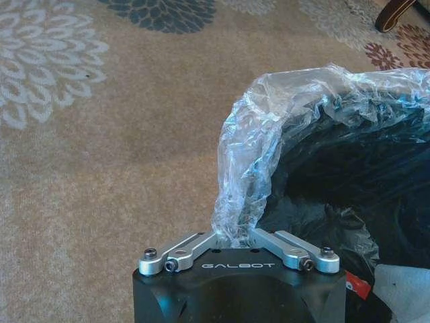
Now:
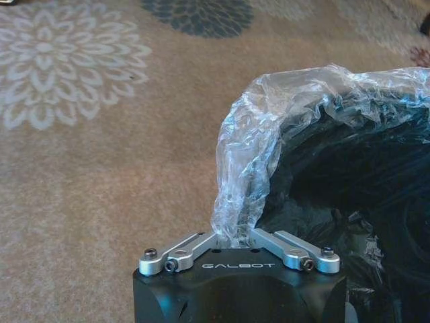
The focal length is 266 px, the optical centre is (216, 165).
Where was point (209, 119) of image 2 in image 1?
[171, 118]
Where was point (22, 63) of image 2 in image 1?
out of view
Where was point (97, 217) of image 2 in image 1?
[53, 225]
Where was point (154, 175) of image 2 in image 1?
[114, 178]
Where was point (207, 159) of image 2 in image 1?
[170, 159]
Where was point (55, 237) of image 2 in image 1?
[6, 251]
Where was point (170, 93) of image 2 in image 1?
[129, 92]
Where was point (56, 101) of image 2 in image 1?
[3, 103]
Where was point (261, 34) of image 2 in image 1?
[223, 29]
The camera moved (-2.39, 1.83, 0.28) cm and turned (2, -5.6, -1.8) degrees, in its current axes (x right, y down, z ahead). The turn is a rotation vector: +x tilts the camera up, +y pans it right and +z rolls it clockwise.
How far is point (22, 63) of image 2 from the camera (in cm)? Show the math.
Same point in image 1: out of view, so can't triangulate
Depth: about 54.1 cm
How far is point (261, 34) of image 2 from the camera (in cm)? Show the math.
Same point in image 1: (223, 29)
Lens distortion: small
With the camera's turn undone = (223, 29) rotated by (-2, 5.6, 1.8) degrees = (253, 40)
Parallax in x = 253 - 261 = -8 px, too small to triangulate
Depth: about 82.1 cm
